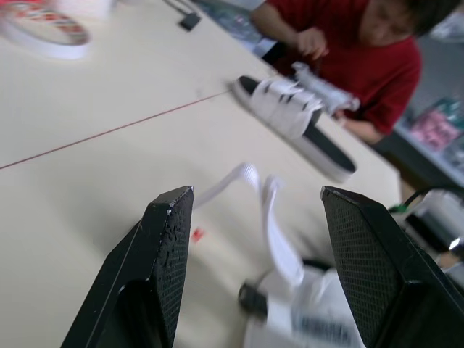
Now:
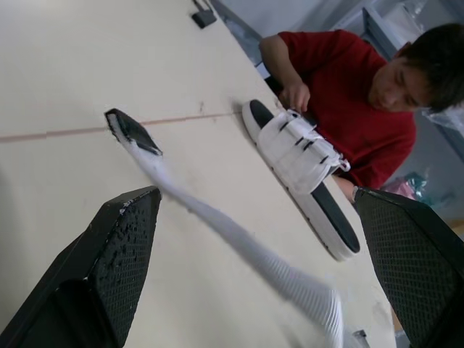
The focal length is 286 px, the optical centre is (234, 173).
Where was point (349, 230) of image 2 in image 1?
[345, 156]
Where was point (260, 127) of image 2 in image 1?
[250, 96]
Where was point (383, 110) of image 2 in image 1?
[379, 46]
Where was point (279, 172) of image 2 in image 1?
[273, 126]
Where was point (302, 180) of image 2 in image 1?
[293, 127]
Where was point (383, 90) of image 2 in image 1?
[371, 28]
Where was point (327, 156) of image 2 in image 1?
[306, 104]
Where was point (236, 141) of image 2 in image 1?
[232, 111]
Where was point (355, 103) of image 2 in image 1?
[351, 48]
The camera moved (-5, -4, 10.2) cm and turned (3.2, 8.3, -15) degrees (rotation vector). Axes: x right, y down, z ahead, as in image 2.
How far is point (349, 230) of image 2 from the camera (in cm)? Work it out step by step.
Same point in image 1: (345, 156)
Lens distortion: small
With the camera's turn undone = (345, 156) rotated by (-3.2, -8.3, 15) degrees = (299, 195)
Disparity in x = 299 - 349 = -50 px
Pixels from centre = 299 - 234 = 65 px
Depth = (focal length × move right - pixels from centre × move ahead) / disparity = (286 × (-5) - 65 × 10.2) / (-50) = (-1430 - 663) / (-50) = -2093 / (-50) = 41.9 cm
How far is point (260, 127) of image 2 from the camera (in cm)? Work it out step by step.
Same point in image 1: (250, 96)
Lens distortion: small
With the camera's turn undone = (250, 96) rotated by (-3.2, -8.3, 15) degrees = (226, 114)
Disparity in x = 226 - 260 = -34 px
Pixels from centre = 226 - 234 = -8 px
Depth = (focal length × move right - pixels from centre × move ahead) / disparity = (286 × (-5) - (-8) × 10.2) / (-34) = (-1430 - (-81.6)) / (-34) = -1348.4 / (-34) = 39.7 cm
